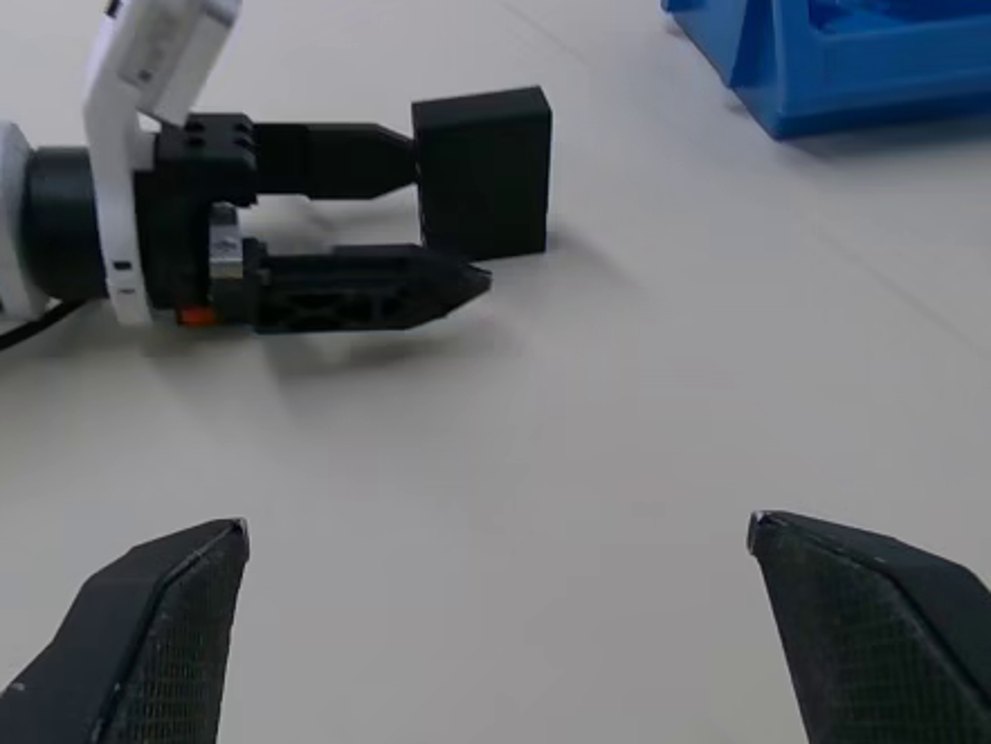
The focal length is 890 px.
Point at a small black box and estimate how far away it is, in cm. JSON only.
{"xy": [482, 171], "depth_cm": 30.3}
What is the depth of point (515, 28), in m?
0.475
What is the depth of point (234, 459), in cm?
26.1
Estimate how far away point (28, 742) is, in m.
0.061
